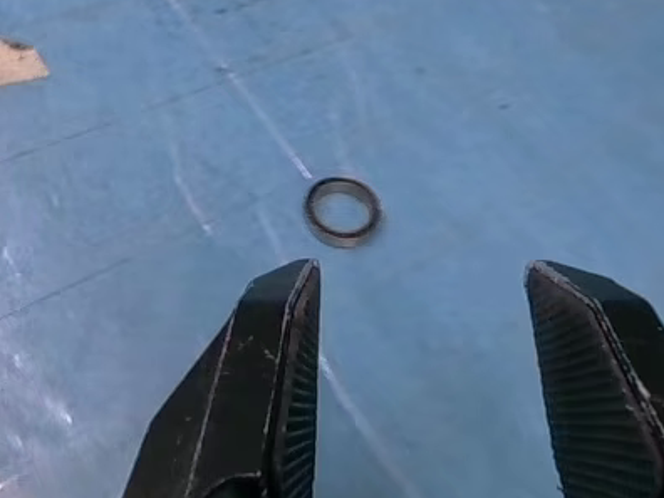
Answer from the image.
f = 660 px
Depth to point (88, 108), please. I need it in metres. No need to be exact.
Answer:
roughly 0.17 metres
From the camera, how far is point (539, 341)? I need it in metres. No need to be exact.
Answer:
roughly 0.09 metres
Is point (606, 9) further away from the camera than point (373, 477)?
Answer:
yes
